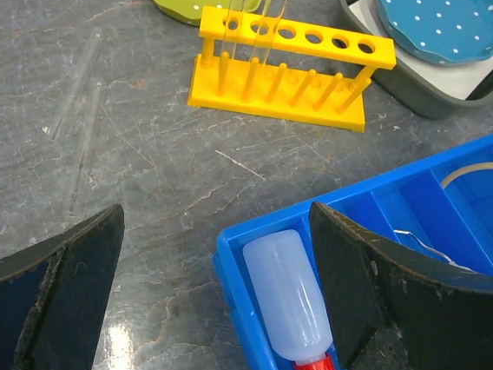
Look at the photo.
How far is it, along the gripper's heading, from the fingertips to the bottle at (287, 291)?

Along where the gripper points, the separation between its tips and the bottle at (287, 291) is 27 mm.

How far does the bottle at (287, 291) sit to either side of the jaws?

The left-right offset of the bottle at (287, 291) with respect to the end effector is 62 mm to the right.

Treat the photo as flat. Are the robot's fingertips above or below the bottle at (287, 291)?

The robot's fingertips appear above the bottle at (287, 291) in the photo.

